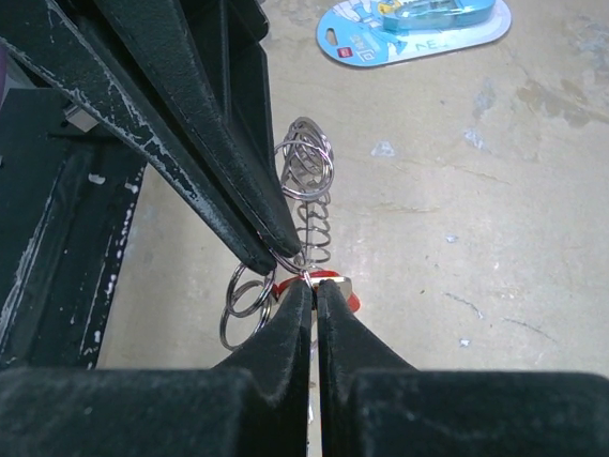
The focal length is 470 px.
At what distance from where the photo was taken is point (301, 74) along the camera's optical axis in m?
0.386

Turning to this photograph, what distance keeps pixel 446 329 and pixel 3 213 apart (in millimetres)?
316

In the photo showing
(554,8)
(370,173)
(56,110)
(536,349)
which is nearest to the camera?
(536,349)

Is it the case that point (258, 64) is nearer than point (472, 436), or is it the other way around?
point (472, 436)

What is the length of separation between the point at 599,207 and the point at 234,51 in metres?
0.285

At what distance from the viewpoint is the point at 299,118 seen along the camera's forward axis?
356mm

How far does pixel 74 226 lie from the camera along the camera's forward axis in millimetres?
332

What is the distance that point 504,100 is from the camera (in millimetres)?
362

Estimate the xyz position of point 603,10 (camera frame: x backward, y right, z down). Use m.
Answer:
(-0.398, 0.261, -0.191)

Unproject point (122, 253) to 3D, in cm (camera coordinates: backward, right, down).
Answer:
(-32.4, -12.5, 1.7)

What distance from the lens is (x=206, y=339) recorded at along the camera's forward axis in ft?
0.967

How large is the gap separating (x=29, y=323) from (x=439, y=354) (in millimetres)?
261

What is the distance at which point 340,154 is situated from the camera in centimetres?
34.9

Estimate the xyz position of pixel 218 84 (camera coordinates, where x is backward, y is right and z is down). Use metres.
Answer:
(-0.126, -0.023, -0.038)

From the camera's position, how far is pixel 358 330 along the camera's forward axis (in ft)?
0.324

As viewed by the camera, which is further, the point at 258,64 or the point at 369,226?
the point at 369,226

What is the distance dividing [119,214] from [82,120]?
18.2cm

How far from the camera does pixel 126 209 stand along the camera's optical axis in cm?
33.9

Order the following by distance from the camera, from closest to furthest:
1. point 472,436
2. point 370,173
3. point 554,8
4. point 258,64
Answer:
point 472,436 → point 258,64 → point 370,173 → point 554,8

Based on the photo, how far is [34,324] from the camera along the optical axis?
0.301 metres

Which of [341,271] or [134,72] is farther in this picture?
[341,271]

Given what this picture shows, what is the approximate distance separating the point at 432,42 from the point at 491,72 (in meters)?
0.055

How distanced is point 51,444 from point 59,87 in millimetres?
98
